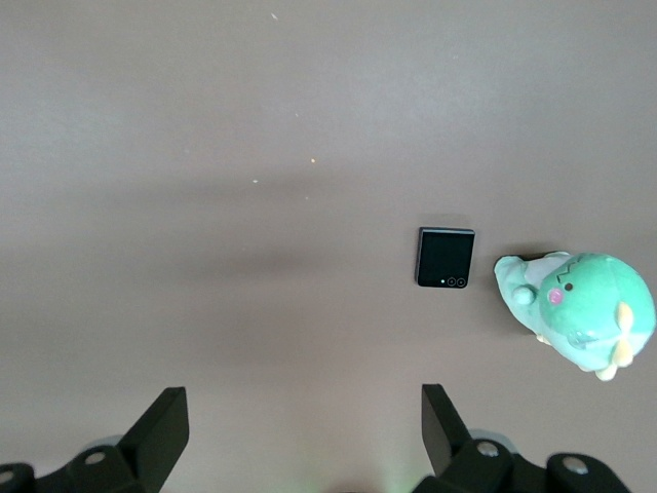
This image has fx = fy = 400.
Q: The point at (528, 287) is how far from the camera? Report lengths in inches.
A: 18.6 in
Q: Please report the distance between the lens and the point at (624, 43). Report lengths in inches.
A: 18.5 in
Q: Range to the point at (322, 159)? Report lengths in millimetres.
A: 524 mm
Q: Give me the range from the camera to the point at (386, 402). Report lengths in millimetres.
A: 628 mm
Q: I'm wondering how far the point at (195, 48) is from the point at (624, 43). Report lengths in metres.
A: 0.518 m
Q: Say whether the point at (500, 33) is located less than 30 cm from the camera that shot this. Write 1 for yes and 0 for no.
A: 0
